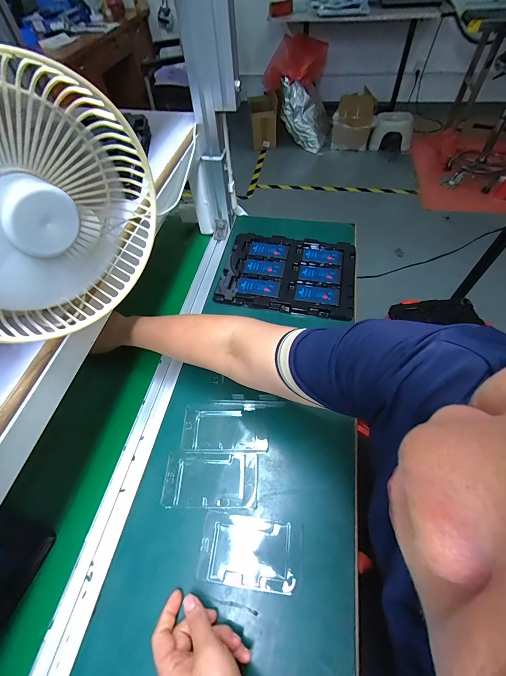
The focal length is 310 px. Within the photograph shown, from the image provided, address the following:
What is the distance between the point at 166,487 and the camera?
41.6 cm

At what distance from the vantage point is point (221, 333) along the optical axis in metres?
0.41

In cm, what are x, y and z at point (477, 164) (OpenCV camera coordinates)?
(137.4, -106.2, 187.1)

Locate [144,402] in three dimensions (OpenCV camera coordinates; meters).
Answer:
(-0.179, 0.107, 0.503)

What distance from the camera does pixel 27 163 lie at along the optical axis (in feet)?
0.78

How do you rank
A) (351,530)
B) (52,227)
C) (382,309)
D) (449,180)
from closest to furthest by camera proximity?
(52,227), (351,530), (382,309), (449,180)

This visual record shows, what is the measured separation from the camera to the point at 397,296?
1224 mm

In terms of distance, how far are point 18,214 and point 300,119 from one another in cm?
259.1

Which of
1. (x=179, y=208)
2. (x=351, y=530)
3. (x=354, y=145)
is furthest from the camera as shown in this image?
(x=354, y=145)

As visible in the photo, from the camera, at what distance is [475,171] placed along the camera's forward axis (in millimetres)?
1897

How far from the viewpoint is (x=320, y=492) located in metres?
0.42

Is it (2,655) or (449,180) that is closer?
(2,655)

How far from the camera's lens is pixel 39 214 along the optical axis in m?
0.23

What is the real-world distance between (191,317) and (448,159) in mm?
2412

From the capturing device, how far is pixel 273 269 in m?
0.66

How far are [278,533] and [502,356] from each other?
33.1 centimetres

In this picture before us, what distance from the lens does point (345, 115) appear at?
2.16m

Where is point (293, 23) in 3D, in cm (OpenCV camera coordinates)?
(27.1, -212.7, 207.4)

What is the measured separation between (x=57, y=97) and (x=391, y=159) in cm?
262.5

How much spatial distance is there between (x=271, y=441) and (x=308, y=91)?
8.519ft

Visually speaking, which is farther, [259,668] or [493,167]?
[493,167]

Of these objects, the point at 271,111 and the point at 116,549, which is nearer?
the point at 116,549

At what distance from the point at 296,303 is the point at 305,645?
0.48m
